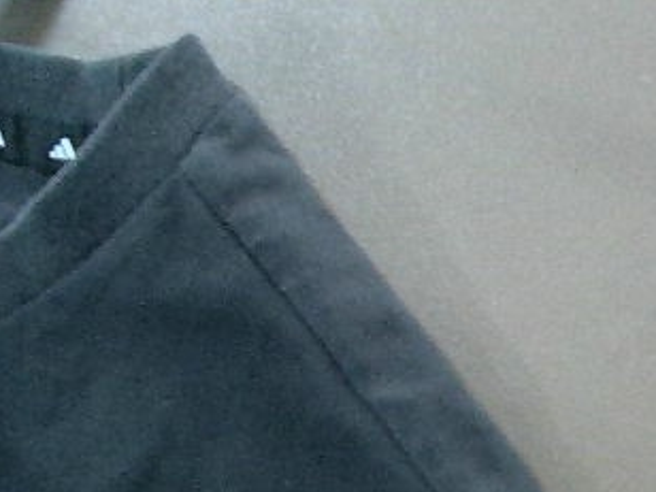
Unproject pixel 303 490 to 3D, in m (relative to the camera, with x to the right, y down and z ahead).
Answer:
(-0.005, 0.045, 0.177)

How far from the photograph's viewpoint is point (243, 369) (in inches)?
7.22

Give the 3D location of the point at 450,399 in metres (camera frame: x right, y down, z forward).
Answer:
(0.022, 0.027, 0.173)

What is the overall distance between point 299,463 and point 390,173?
5.7 centimetres

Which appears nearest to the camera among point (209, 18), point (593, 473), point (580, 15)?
point (593, 473)

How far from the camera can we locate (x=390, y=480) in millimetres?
173

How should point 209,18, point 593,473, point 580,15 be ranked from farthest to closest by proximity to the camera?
point 209,18 > point 580,15 > point 593,473

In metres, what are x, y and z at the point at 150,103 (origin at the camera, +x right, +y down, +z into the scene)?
(-0.033, -0.027, 0.191)

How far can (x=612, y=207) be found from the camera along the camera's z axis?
0.175 m

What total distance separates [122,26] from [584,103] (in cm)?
9.6

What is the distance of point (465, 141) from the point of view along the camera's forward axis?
18.6 cm

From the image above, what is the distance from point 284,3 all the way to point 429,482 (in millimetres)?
99

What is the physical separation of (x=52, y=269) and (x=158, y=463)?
4.3 cm

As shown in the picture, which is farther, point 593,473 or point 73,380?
point 73,380

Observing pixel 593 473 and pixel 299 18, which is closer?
pixel 593 473

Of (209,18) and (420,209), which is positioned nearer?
(420,209)

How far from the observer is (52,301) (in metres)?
0.194

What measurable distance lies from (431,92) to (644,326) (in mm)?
59

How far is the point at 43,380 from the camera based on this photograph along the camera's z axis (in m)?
0.193

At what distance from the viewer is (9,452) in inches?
7.54

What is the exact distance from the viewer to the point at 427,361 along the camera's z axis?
0.578ft

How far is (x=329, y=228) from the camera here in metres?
0.187

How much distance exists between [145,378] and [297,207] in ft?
0.143
